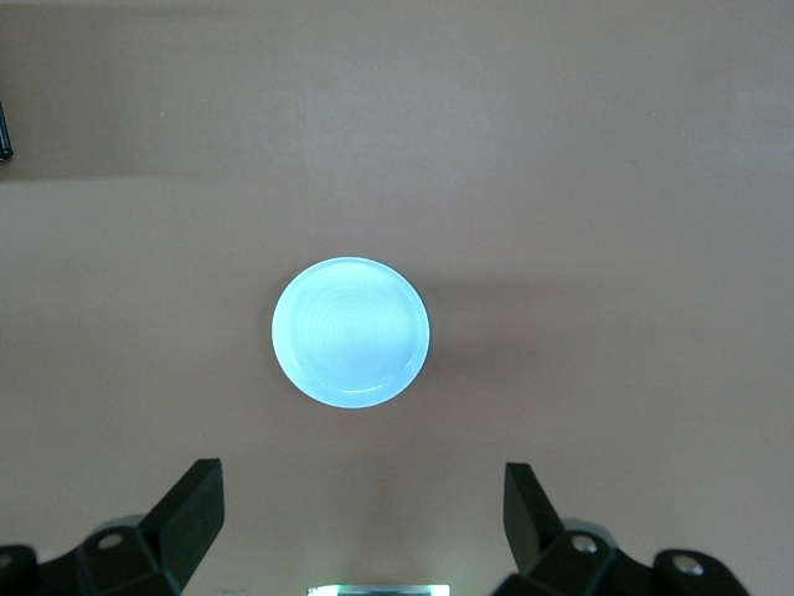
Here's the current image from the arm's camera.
the pale blue plate located at x=351, y=328 span across: 18.5 cm.
